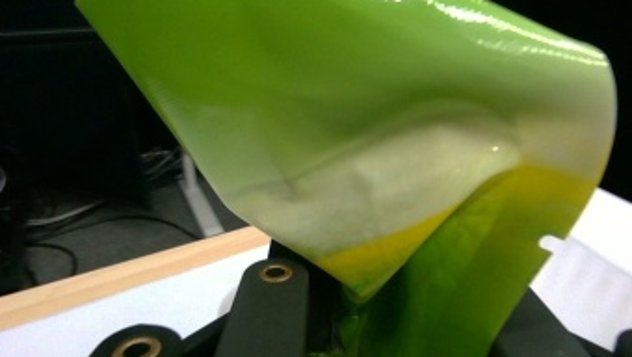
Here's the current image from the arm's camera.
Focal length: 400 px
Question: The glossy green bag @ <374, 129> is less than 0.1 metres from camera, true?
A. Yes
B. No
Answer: A.

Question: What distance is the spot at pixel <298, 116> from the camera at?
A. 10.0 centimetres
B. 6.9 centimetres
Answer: B.

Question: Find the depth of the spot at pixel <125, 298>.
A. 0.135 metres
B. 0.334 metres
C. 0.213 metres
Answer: B.

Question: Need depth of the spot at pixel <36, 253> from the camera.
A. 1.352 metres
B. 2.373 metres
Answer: A.

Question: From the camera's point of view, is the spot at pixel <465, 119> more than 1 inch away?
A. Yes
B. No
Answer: A.

